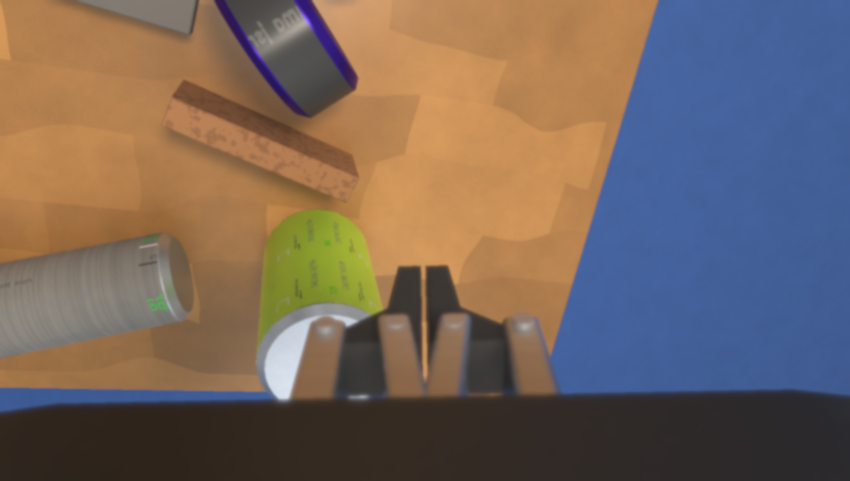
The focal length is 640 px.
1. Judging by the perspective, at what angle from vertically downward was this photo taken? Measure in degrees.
28°
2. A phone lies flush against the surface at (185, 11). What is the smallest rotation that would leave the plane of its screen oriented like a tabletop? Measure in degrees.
0°
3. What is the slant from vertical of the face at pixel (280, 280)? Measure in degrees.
0°
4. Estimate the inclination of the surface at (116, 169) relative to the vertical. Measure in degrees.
90°
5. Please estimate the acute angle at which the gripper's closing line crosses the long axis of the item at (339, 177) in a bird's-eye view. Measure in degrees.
29°
